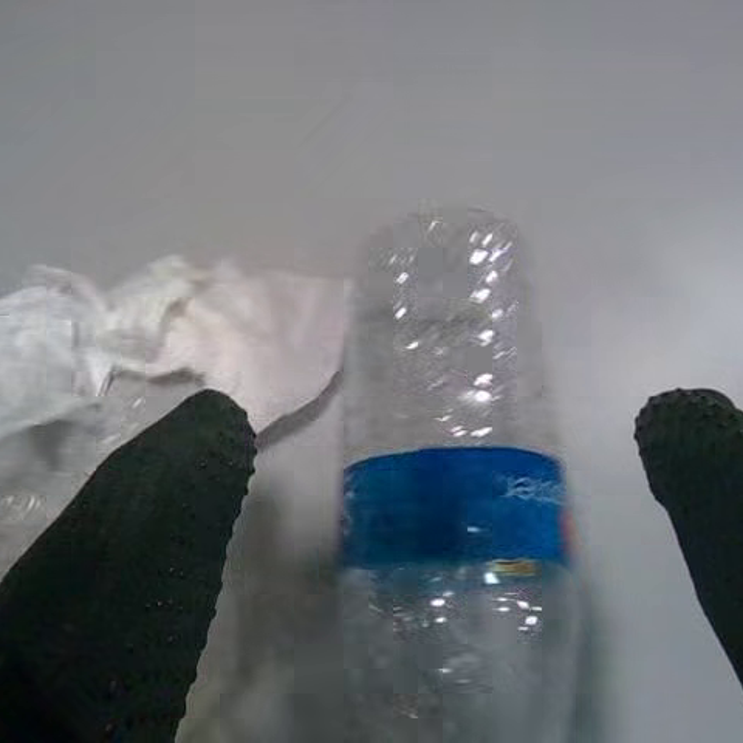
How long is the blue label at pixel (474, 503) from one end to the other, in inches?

2.1

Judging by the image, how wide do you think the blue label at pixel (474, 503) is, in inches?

1.0

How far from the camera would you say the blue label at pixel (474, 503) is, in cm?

14.1

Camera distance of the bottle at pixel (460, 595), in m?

0.134

